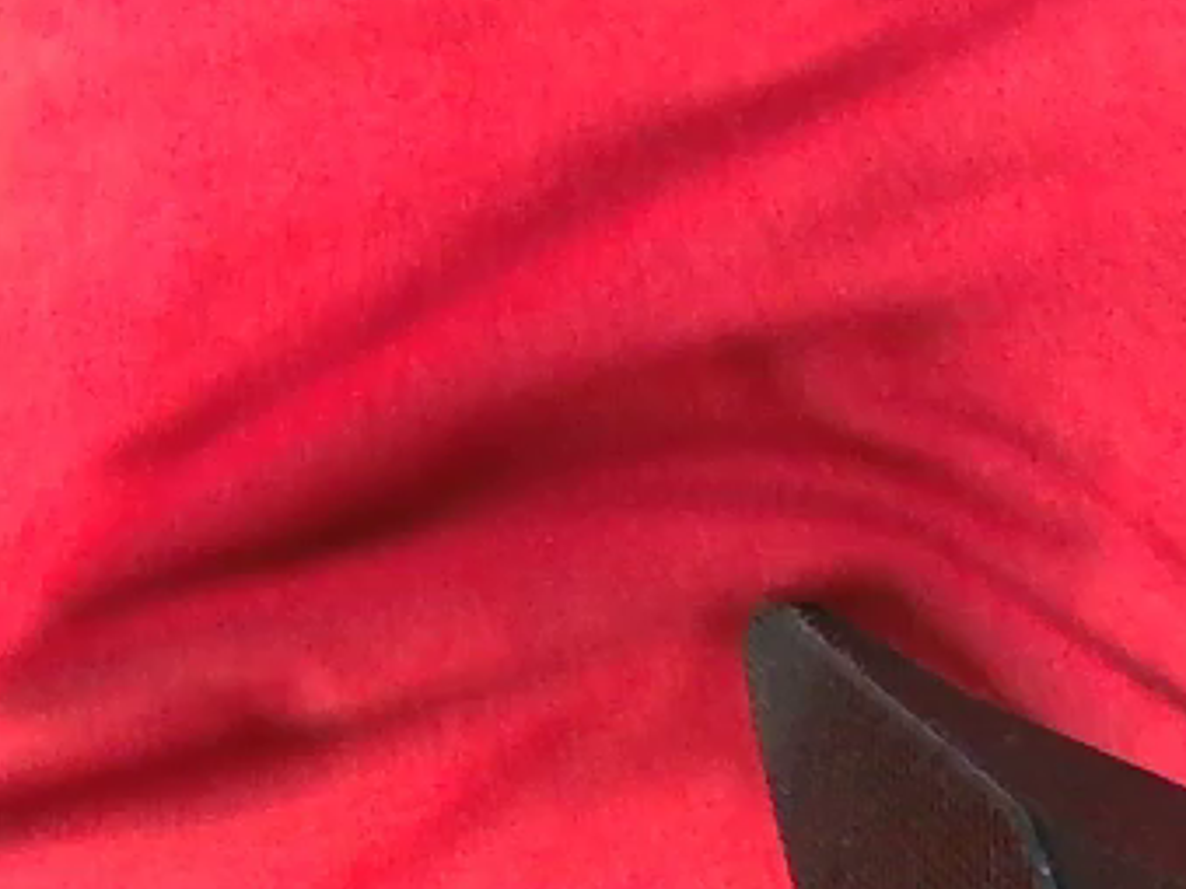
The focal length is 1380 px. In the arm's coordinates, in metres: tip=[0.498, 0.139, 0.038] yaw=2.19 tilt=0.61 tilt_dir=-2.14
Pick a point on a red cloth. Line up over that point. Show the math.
Red cloth: pixel (358, 162)
Where the gripper would land: (378, 566)
Error right in the picture ≈ -0.001 m
Error up in the picture ≈ 0.047 m
Picture right, in the arm's axes = (cos(yaw), sin(yaw)) = (cos(2.19), sin(2.19)) = (-0.580, 0.814)
Picture up, in the arm's axes = (-sin(yaw), cos(yaw)) = (-0.814, -0.580)
Move = error right * picture right + error up * picture up = -0.001 * (-0.580, 0.814) + 0.047 * (-0.814, -0.580) = (-0.038, -0.028) m
Goal = tip + move = (0.498, 0.139) + (-0.038, -0.028) = (0.460, 0.111) m
Distance to move = sqrt((-0.038)^2 + (-0.028)^2) = 0.047 m
Lined up before moving (within 0.02 m)? 0.047 >= 0.02, so no
